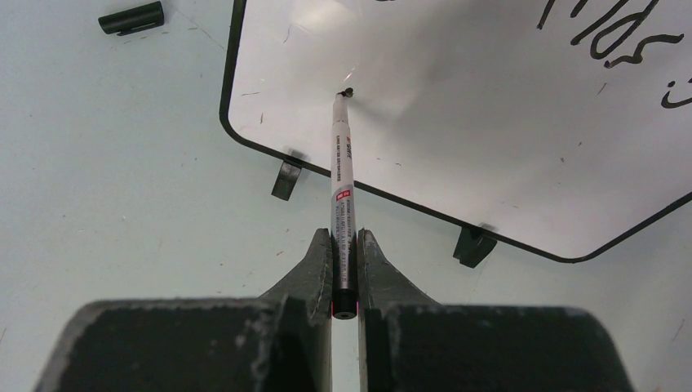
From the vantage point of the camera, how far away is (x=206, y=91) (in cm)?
25.5

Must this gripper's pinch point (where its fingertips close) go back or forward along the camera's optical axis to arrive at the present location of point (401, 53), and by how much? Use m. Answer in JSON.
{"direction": "forward", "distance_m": 0.030}

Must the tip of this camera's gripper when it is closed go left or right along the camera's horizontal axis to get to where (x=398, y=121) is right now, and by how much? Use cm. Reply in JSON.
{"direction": "right", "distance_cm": 3.0}

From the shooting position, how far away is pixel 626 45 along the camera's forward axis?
0.164 metres

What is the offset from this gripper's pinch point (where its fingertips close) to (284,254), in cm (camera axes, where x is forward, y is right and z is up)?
(11.1, -4.7, -2.5)

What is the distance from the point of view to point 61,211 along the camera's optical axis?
0.235 metres

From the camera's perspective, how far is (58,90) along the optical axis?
23.8 centimetres

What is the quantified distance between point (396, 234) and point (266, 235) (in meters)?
0.100

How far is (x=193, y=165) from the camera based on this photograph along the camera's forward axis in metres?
0.252

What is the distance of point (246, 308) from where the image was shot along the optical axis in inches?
1.35

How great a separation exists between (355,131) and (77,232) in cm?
20.1

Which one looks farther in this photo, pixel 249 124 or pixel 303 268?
pixel 249 124

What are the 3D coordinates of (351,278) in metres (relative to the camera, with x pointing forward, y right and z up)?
(0.091, 0.001, -0.021)

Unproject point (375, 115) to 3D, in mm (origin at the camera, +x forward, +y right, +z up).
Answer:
(207, 16, 48)

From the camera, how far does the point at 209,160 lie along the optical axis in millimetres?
254

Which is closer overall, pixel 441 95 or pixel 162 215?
pixel 441 95

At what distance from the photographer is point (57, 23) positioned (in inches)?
9.41

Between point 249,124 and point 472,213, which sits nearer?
point 249,124

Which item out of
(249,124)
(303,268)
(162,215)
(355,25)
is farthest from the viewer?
(162,215)

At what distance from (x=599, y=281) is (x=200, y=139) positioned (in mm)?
356

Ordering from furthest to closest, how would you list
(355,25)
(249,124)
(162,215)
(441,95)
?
(162,215) > (249,124) > (441,95) > (355,25)

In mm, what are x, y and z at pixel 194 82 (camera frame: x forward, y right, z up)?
(254, -112, 84)

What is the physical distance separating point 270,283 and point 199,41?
18.6 cm

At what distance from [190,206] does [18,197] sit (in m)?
0.108

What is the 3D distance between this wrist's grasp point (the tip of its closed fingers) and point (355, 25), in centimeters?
10.5

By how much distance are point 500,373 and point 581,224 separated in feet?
0.882

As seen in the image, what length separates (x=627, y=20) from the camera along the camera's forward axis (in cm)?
15.7
